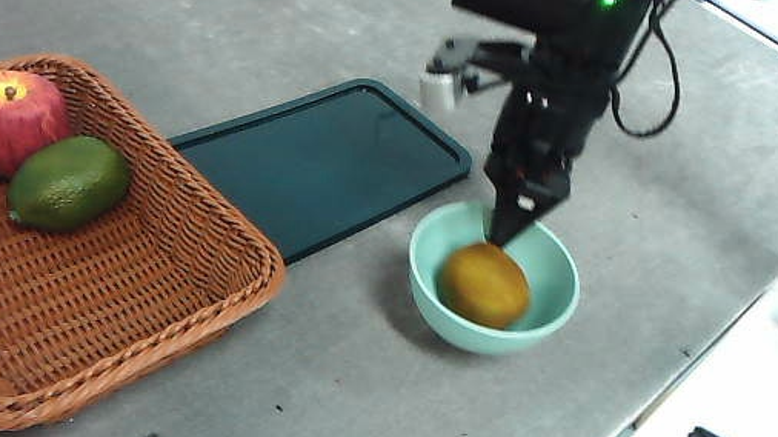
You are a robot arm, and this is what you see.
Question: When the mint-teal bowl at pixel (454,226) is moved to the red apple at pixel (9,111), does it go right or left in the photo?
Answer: Left.

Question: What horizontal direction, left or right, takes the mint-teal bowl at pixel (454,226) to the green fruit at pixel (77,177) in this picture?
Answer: Left.

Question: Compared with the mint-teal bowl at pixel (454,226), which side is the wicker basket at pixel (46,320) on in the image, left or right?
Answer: Left.

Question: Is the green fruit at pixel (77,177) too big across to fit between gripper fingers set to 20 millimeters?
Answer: Yes.

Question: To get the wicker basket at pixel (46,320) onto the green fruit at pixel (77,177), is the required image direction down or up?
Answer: Up.

